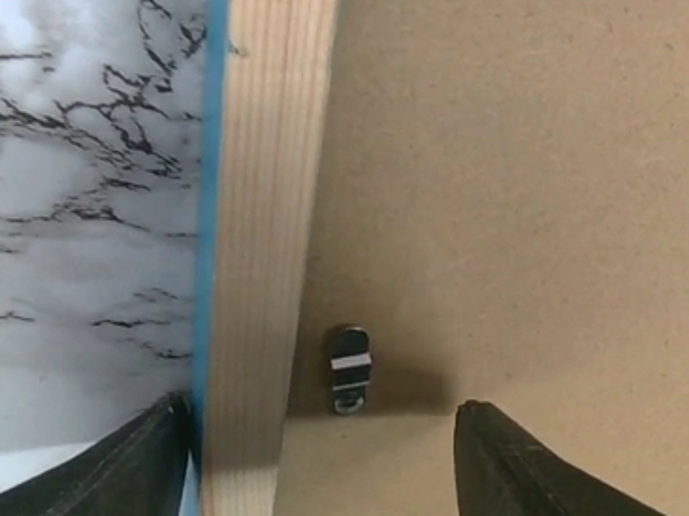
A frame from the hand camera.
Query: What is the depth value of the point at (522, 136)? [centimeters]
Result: roughly 13.5 centimeters
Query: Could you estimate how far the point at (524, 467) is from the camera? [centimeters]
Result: roughly 10.1 centimeters
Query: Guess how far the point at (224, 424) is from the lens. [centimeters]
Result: roughly 13.9 centimeters
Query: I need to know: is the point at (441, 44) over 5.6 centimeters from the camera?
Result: yes
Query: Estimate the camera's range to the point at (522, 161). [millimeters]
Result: roughly 138 millimeters
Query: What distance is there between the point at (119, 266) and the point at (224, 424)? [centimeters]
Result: roughly 3.5 centimeters
